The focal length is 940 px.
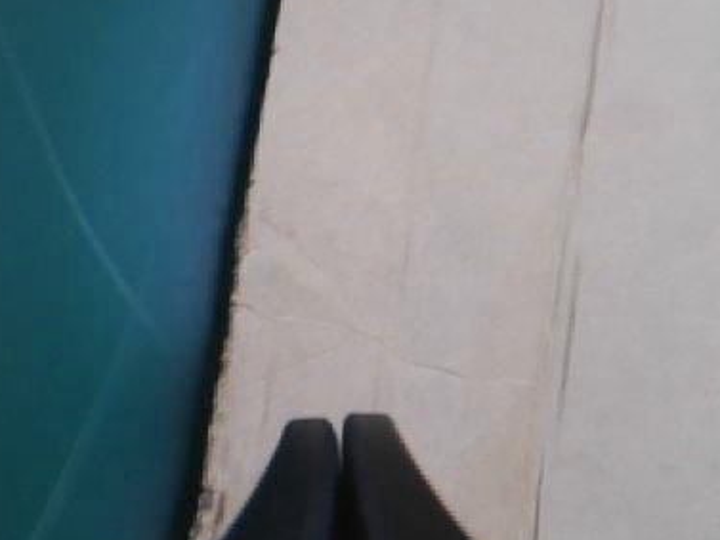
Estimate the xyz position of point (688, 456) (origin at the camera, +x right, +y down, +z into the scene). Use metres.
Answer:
(0.099, 0.057, 0.293)

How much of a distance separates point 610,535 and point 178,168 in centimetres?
16.5

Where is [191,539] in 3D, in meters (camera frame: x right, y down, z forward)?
(-0.045, 0.072, 0.254)

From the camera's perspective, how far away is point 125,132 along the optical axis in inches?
10.07

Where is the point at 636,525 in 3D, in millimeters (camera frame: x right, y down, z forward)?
(82, 76, 288)

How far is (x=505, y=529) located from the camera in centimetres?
27.7

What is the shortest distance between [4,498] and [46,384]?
1.21 inches

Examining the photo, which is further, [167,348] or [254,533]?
[167,348]

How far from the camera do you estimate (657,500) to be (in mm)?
290

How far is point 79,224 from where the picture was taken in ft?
0.826

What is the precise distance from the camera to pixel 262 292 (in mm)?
260

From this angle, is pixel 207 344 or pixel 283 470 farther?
pixel 207 344

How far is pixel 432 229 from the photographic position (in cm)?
27.5

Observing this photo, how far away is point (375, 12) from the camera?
0.273m

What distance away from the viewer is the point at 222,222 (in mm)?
261

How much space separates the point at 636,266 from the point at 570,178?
0.112 ft

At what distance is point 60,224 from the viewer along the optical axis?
0.251 meters

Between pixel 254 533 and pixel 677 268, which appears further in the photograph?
pixel 677 268

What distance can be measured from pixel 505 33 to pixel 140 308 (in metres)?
0.134

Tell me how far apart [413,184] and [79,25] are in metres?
0.103

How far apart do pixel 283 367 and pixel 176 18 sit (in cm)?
10.2
